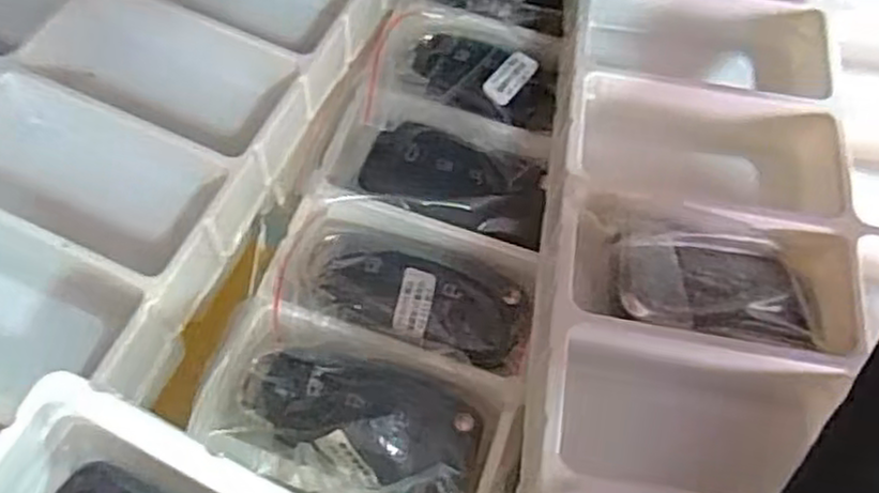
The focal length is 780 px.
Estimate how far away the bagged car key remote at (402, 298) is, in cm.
25.1
